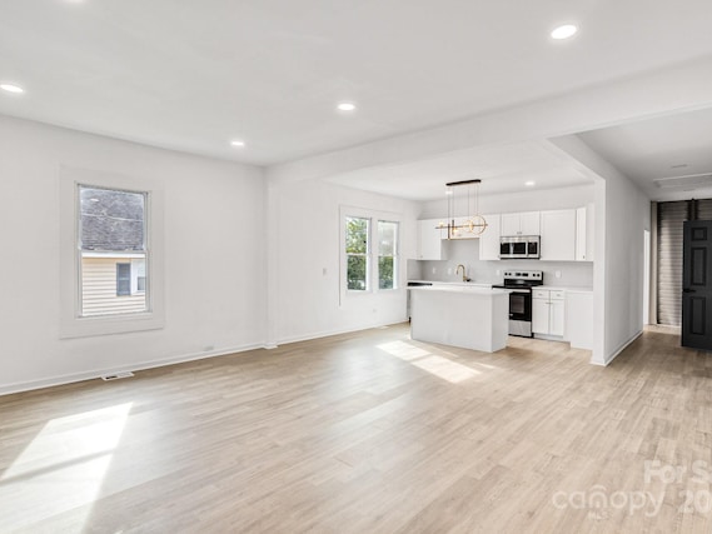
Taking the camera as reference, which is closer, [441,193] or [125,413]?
[125,413]

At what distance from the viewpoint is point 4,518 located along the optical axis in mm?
2288

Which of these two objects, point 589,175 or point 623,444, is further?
point 589,175

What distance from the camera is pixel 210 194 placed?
5.83 metres

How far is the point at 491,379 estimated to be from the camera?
4.69 metres

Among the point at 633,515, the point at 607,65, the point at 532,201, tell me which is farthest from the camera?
the point at 532,201

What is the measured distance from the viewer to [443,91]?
10.9 ft

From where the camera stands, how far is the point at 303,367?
5.30 m

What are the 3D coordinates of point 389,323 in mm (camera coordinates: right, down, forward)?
(708, 1165, 8720)

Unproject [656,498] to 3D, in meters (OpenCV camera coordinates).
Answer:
(1.73, 1.33, 2.37)

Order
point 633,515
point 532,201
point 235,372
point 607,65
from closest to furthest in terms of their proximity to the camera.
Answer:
point 633,515 → point 607,65 → point 235,372 → point 532,201

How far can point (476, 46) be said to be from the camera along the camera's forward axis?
261 cm

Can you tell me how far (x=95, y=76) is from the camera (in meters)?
3.22

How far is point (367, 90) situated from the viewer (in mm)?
3358

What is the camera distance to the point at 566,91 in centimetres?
326

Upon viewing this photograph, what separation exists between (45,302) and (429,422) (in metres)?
4.05

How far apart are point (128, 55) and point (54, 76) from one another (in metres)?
0.86

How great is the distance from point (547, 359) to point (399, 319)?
3.74 metres

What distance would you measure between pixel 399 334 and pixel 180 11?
6.08m

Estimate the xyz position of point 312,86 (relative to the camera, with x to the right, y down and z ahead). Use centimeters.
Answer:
(-34, -141, 331)

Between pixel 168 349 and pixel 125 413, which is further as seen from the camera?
pixel 168 349

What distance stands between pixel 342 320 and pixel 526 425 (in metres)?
4.64

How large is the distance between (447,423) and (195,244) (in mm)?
3963
